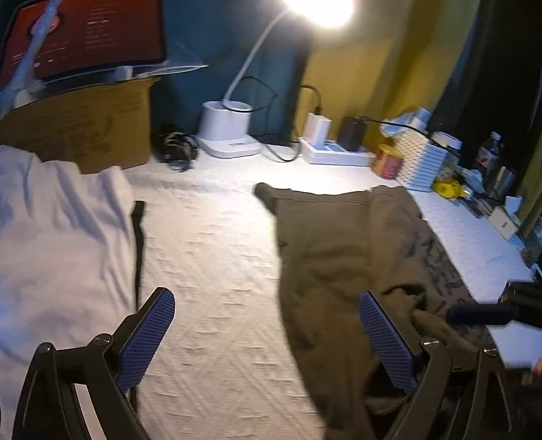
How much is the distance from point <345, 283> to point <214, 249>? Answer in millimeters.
130mm
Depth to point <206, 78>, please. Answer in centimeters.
34.3cm
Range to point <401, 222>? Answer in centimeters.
26.2cm
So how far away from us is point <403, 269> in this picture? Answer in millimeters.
198mm
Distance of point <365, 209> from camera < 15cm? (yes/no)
no
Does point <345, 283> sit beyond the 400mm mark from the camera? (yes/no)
no
